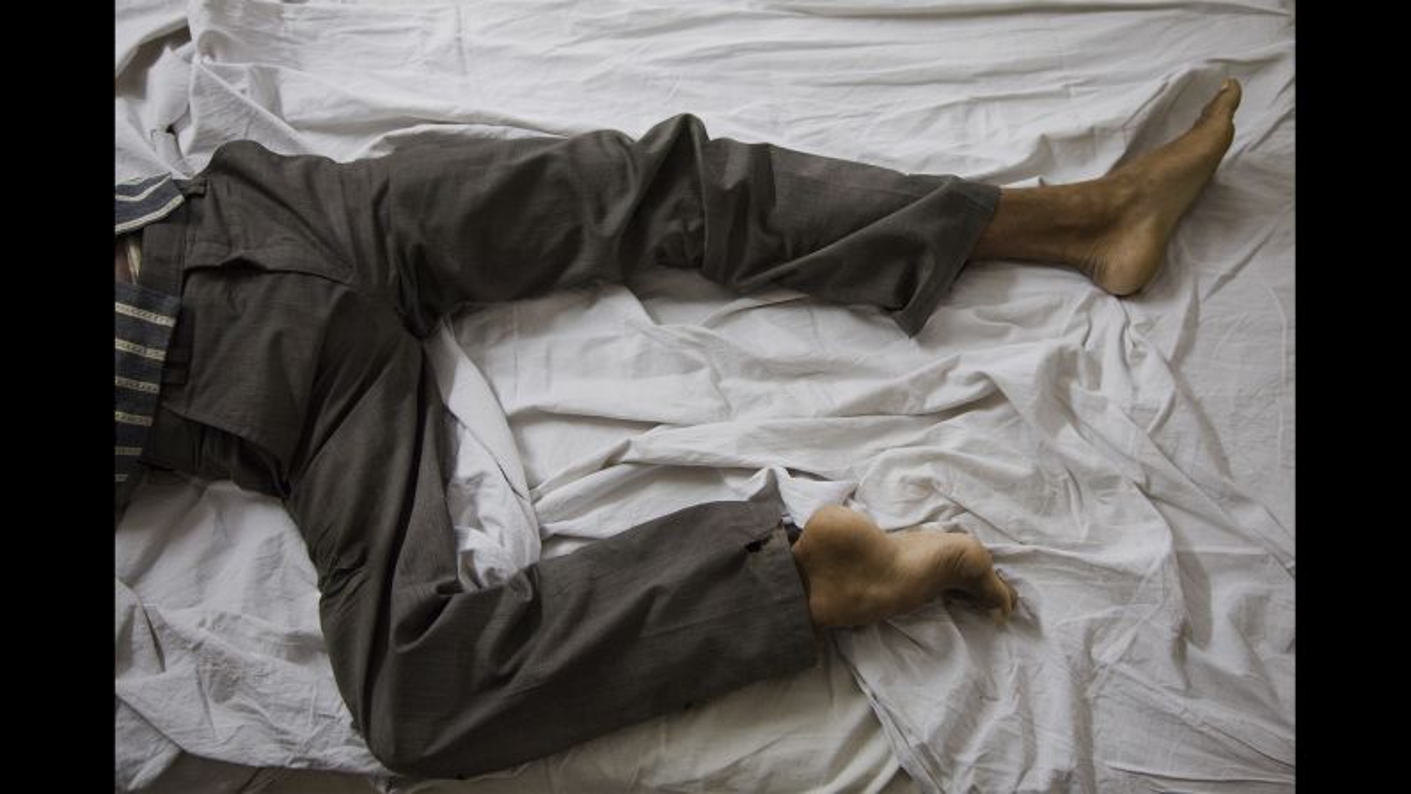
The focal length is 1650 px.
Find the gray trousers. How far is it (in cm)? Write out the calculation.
Position in the image: (371, 407)
Endpoints: (151, 464), (961, 265)
Size in pixels = sqrt((961 - 151)^2 + (464 - 265)^2) = 834 px
Physical size: about 97.0 cm
Distance = focal length * physical size / size in pixels = 1650 * 97.0 / 834 = 191.9 cm
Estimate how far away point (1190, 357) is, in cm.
204.1
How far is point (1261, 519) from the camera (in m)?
1.935
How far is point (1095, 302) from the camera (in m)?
2.084
